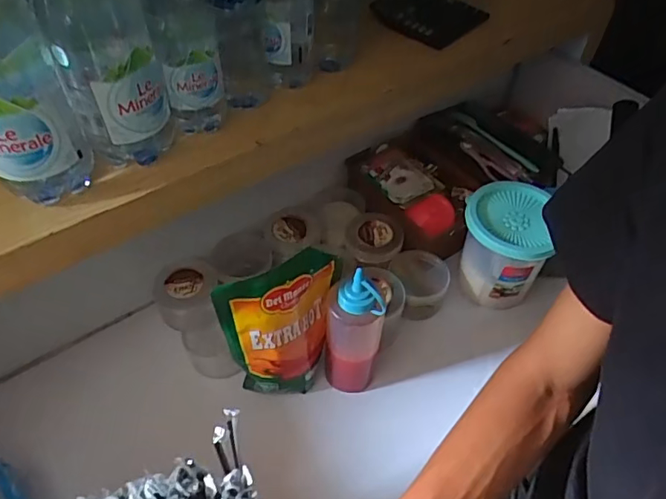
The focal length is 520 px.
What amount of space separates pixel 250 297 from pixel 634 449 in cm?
35.0

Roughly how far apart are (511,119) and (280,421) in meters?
0.79

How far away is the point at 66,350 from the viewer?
2.292ft

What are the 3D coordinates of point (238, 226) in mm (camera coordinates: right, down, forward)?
(-159, -38, 870)

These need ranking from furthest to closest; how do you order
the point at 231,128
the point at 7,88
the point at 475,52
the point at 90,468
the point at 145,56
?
the point at 475,52 → the point at 90,468 → the point at 231,128 → the point at 145,56 → the point at 7,88

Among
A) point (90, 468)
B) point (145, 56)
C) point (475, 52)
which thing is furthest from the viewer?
point (475, 52)

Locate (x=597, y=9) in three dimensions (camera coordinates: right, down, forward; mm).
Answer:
(433, -393, 846)

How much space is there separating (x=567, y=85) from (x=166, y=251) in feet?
2.84

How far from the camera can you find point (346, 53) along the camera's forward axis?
0.65 meters

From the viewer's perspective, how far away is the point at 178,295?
721mm

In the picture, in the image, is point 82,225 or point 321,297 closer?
point 82,225

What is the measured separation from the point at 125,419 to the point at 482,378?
0.48 metres

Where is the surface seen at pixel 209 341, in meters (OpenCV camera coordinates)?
(-0.164, 0.123, 0.690)

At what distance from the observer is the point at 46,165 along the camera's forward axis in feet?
1.49

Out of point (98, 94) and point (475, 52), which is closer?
point (98, 94)

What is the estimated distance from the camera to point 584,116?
34.16 inches

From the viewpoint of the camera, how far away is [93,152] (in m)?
0.51

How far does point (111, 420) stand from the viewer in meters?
0.66

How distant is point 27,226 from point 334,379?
1.373 feet

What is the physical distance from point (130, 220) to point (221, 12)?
0.736 feet

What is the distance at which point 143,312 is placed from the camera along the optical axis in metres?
0.77

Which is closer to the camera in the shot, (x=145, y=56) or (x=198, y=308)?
(x=145, y=56)

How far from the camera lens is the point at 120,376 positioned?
0.69 m
